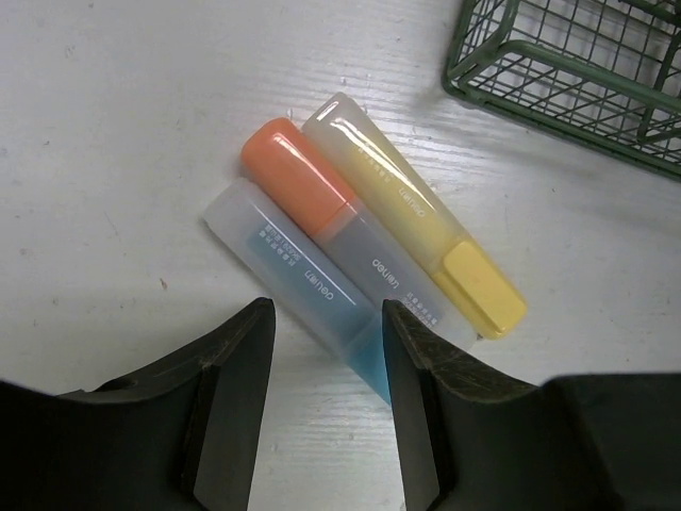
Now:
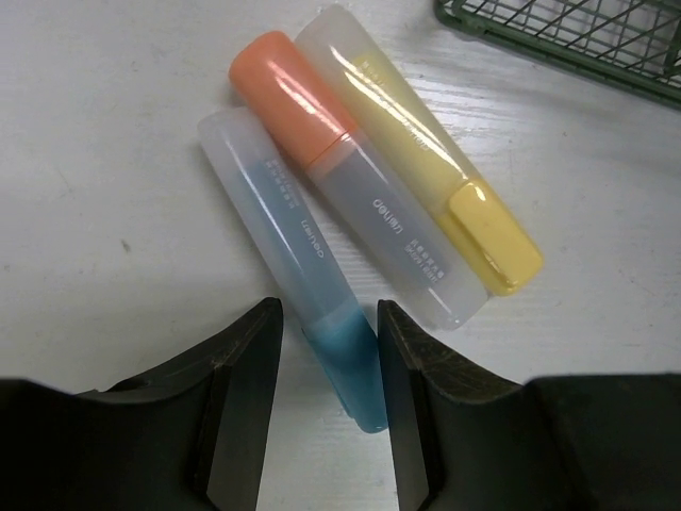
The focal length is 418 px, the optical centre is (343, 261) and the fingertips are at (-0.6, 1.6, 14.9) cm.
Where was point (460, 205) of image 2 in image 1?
[452, 264]
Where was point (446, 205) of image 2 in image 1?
[440, 264]
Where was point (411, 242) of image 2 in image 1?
[407, 294]
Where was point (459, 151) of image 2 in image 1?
[451, 215]
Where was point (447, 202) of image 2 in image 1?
[441, 261]
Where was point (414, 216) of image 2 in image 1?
[410, 273]
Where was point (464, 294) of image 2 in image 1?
[456, 338]
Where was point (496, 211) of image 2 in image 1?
[485, 269]
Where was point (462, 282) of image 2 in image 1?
[454, 327]
